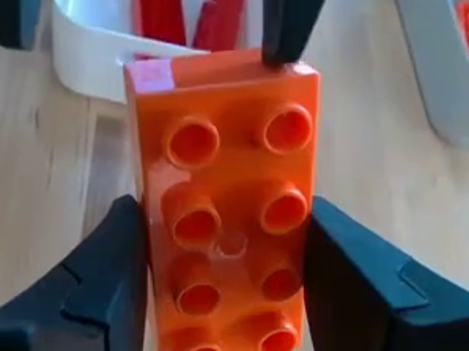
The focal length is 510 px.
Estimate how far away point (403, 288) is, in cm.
6.7
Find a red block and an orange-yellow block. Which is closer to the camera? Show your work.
Red block: at (158, 16), depth ~ 34.6 cm
Orange-yellow block: at (221, 109), depth ~ 8.6 cm
Compare the depths: 8.6 < 34.6
Answer: orange-yellow block
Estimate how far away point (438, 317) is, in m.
0.06
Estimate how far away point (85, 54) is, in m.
0.29
